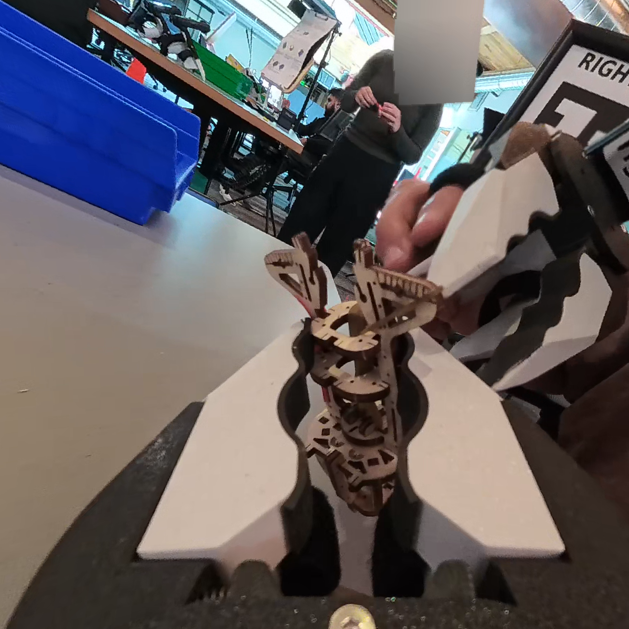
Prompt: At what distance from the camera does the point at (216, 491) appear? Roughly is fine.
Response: about 7 centimetres

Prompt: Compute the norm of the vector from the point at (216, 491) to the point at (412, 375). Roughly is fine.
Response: about 6 centimetres

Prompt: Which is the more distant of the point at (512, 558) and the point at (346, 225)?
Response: the point at (346, 225)

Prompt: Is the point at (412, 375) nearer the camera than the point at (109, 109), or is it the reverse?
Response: the point at (412, 375)

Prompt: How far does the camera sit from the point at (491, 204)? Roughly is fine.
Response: about 13 centimetres

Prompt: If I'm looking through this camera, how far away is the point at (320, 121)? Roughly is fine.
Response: about 322 centimetres

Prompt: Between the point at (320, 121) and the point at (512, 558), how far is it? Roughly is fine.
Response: about 350 centimetres

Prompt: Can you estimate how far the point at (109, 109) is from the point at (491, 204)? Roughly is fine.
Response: about 37 centimetres

